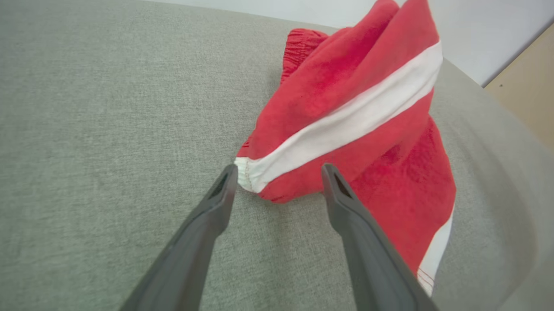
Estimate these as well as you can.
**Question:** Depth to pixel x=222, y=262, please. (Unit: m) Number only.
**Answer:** 0.108

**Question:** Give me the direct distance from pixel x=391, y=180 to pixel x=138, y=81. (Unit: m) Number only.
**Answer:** 0.213

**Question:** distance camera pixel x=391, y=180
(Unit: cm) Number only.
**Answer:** 17.0

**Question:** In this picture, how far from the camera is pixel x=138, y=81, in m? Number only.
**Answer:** 0.157

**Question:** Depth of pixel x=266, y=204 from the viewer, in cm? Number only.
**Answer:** 13.2

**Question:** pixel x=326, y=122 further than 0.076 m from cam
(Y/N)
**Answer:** Y

